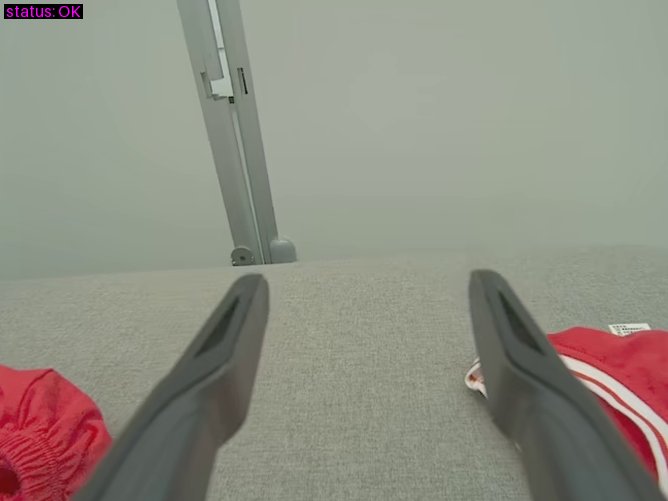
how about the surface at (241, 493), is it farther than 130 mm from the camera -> Yes
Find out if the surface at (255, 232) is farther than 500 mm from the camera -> Yes
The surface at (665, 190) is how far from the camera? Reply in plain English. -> Approximately 723 mm.
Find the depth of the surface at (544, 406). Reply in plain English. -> It's roughly 74 mm from the lens.
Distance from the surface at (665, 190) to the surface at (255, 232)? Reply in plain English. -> approx 615 mm
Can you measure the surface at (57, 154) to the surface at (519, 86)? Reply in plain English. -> Estimated: 662 mm.
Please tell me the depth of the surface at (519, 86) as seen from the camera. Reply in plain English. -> 671 mm from the camera.
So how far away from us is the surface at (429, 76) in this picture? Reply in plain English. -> The depth is 675 mm.
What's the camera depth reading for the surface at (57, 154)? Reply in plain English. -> Maybe 749 mm.
